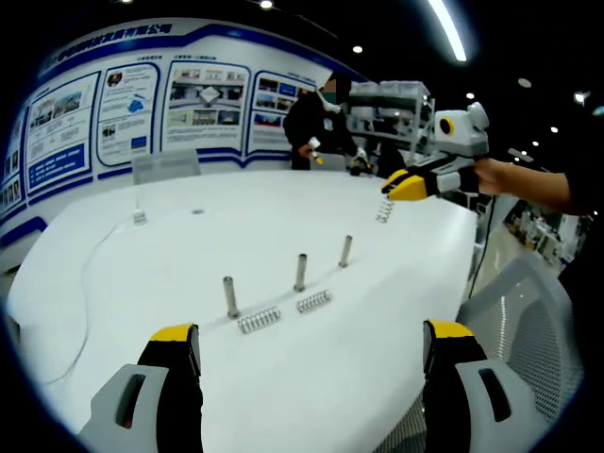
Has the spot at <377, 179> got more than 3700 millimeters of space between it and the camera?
no
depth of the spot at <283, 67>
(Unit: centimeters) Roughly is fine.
about 189 centimeters
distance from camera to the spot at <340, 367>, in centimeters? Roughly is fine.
about 17 centimeters
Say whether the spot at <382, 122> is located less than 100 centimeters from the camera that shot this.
no
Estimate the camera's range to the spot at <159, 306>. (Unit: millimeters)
about 199 millimeters
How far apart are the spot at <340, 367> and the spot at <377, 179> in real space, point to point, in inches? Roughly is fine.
about 62 inches
